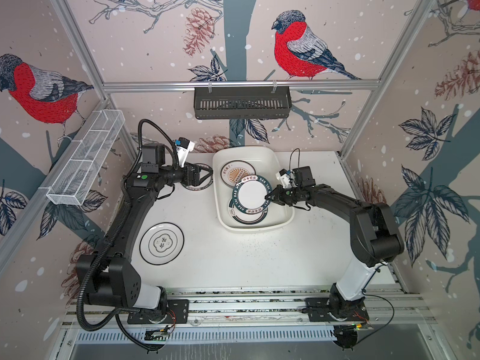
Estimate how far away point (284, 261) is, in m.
0.861
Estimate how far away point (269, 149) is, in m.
1.144
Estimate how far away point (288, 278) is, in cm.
82.3
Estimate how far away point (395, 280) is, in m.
0.830
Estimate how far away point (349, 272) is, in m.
0.597
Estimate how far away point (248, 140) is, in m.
1.217
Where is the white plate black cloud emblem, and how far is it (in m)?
(161, 243), 0.903 m
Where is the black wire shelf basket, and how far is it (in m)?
(210, 103), 0.955 m
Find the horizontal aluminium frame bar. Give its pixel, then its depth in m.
(376, 87), 0.939 m
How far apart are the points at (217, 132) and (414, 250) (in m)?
0.968
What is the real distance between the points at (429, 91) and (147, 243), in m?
1.147
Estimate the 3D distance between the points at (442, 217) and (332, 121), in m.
0.606
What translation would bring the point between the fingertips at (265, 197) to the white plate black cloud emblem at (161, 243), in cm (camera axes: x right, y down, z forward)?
-43.7, 18.6, -3.9
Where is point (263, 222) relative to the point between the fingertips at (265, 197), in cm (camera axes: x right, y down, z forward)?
-0.9, 10.9, 0.7
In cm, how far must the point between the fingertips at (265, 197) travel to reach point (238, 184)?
13.9
